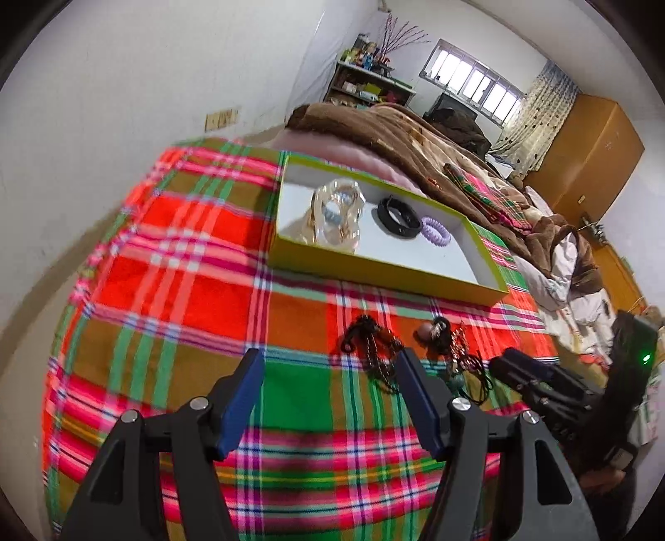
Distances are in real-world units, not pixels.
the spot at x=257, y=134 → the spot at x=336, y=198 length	1456 mm
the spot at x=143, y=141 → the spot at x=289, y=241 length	889 mm
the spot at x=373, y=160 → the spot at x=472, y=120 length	2224 mm
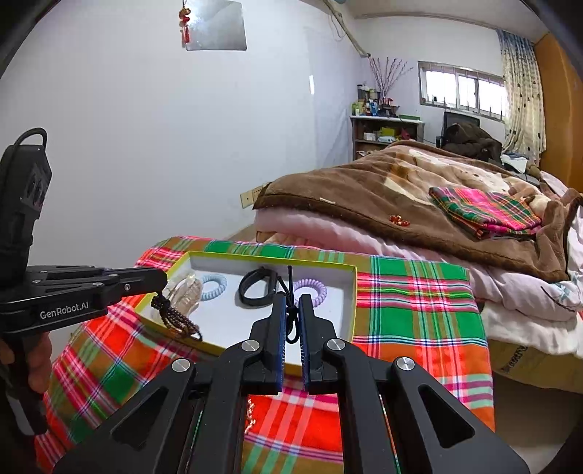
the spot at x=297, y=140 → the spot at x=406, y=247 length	1310 mm
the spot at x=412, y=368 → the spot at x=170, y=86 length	1154 mm
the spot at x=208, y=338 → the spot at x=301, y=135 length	1567 mm
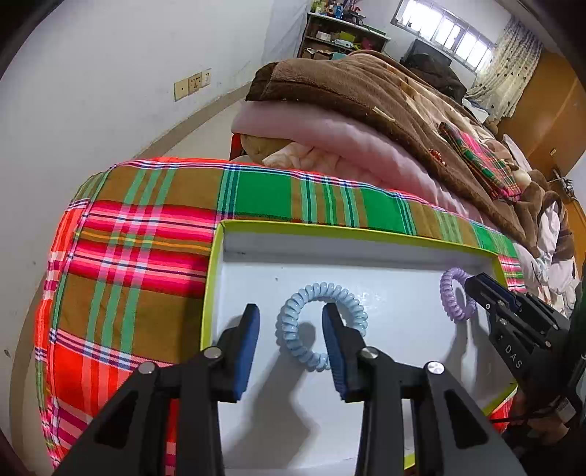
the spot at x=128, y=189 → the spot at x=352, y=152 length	295 mm
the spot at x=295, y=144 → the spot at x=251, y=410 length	344 mm
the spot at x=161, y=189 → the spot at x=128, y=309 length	98 mm
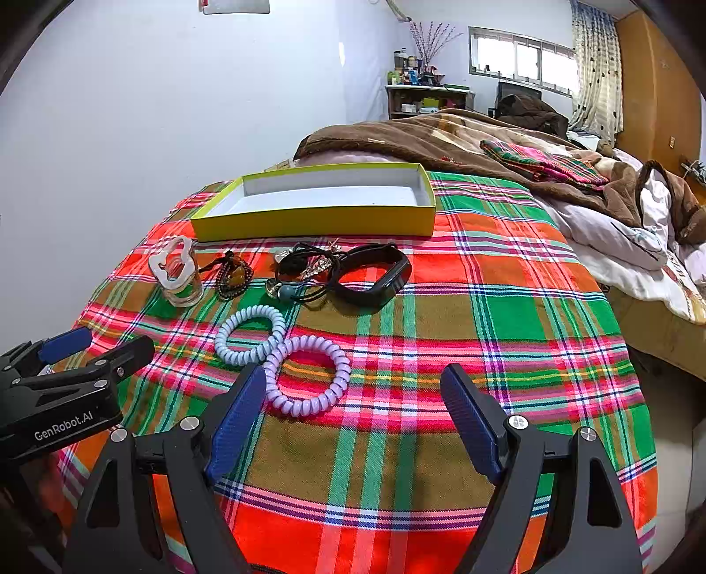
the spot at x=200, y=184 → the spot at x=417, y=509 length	1188 mm
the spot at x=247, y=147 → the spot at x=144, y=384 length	1211 mm
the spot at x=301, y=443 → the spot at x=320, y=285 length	122 mm
